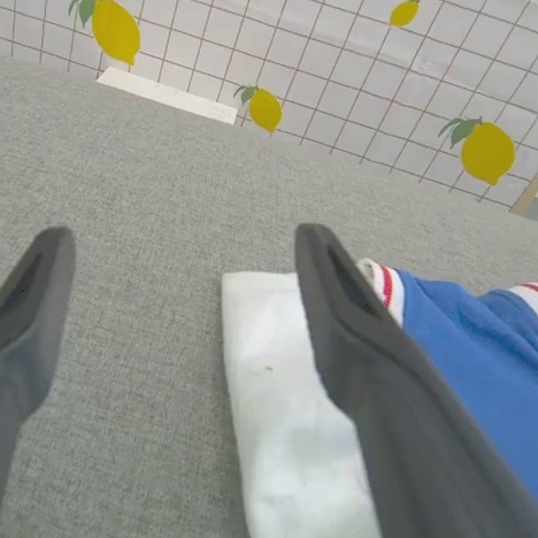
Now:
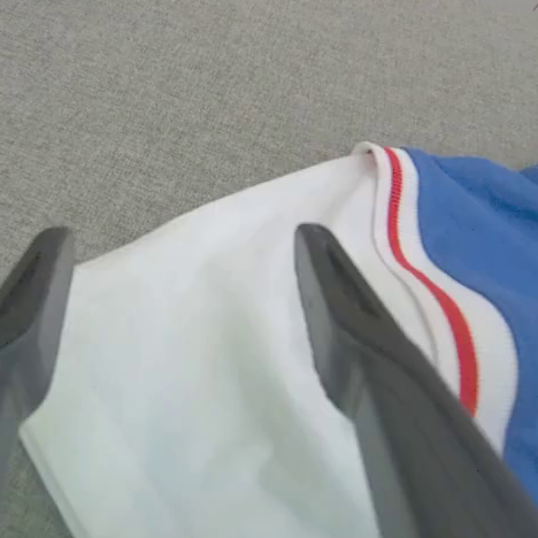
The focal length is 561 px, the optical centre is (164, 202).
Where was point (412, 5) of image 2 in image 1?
[215, 156]
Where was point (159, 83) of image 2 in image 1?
out of view
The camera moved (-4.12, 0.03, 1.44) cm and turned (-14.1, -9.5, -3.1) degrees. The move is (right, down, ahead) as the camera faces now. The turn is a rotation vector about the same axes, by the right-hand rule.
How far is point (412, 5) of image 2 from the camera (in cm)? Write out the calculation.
Match in image 1: (215, 156)
Lens distortion: small
Corrected for the turn = (215, 156) rotated by (14.1, 9.5, 3.1) degrees = (324, 13)
Disparity in x = 324 − 412 = -88 px
Pixels from centre = 324 − 164 = 160 px
Depth = (focal length × move right − pixels from centre × move ahead) ÷ disparity = (561 × (-4.12) − 160 × 1.44) ÷ (-88) = (-2311.32 − 230.4) ÷ (-88) = -2541.72 ÷ (-88) = 28.9 cm
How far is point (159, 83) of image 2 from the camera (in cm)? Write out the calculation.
Match in image 1: out of view, so can't triangulate
Depth by eye ≈ 20.9 cm
